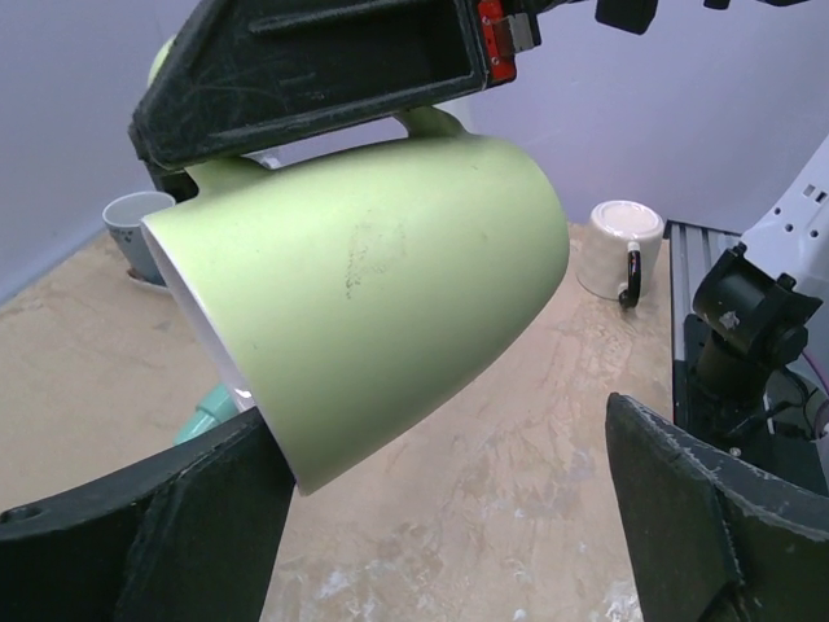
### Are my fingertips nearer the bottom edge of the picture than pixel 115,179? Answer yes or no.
Yes.

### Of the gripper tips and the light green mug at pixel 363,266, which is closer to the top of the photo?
The light green mug at pixel 363,266 is nearer the top of the photo than the gripper tips.

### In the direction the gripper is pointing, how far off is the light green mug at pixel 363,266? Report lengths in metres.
0.011 metres in the pointing direction.

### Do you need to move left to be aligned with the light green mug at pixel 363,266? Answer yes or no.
yes

